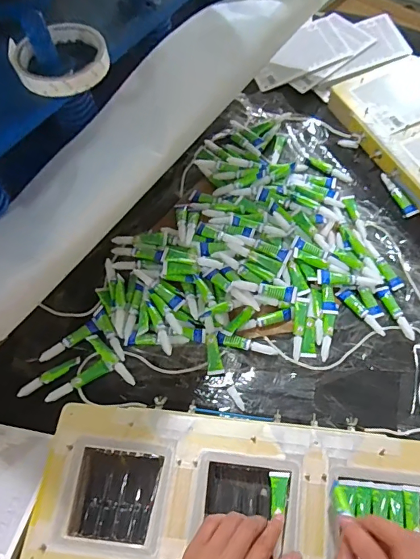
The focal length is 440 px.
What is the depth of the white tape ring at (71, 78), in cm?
43.1
